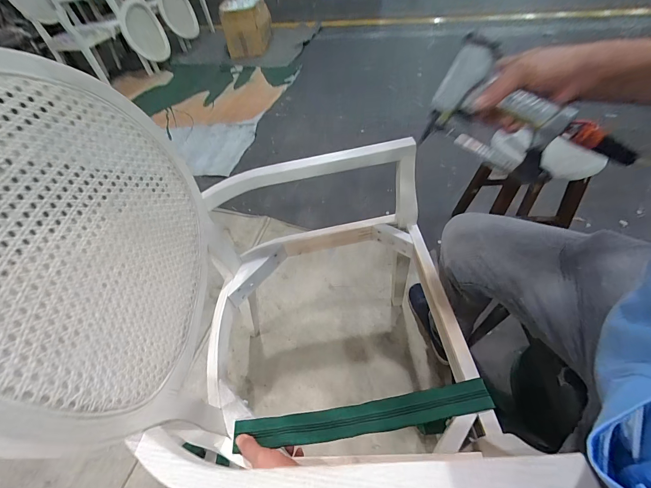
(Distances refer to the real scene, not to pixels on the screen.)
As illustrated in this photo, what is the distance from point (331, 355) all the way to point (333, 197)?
748mm

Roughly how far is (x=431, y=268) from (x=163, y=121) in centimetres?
219.5

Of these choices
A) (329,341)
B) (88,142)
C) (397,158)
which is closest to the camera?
(88,142)

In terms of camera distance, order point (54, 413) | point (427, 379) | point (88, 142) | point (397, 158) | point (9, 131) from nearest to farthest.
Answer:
1. point (54, 413)
2. point (9, 131)
3. point (88, 142)
4. point (397, 158)
5. point (427, 379)

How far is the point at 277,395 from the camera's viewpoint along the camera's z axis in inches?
36.09

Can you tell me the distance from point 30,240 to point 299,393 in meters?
0.81

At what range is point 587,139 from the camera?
0.40 m

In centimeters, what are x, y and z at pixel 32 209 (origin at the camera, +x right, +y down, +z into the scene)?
(-30.7, -3.6, 30.4)

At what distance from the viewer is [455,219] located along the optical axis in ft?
2.09

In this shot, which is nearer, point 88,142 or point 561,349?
point 88,142

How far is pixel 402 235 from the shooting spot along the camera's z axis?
0.72 meters

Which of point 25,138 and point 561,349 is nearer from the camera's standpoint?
point 25,138

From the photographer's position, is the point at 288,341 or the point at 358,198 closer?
the point at 288,341

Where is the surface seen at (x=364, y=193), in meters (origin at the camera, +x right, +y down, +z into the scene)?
(0.180, -0.239, 1.437)

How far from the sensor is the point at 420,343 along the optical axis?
975 millimetres

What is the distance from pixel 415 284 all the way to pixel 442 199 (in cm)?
53.2

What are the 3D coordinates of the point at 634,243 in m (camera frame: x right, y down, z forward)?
(0.447, -0.001, 0.456)

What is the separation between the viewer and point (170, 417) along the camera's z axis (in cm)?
37.7

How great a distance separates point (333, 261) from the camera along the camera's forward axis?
1194 millimetres

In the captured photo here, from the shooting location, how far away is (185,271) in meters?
0.52

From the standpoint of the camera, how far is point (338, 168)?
0.63 m

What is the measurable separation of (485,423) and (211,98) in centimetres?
233.1

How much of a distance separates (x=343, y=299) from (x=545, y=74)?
86.2cm
